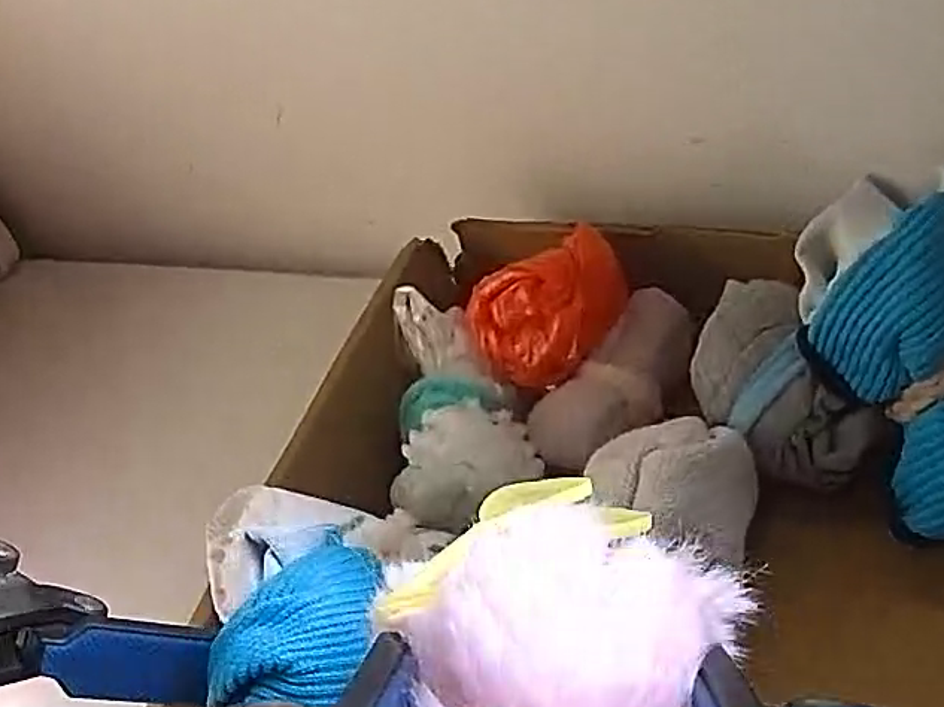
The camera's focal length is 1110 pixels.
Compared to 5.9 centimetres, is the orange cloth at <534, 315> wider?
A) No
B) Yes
A)
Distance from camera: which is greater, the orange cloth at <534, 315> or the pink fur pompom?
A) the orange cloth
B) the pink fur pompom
A)
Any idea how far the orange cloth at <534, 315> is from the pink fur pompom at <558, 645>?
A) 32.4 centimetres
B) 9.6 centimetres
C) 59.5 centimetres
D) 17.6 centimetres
D)
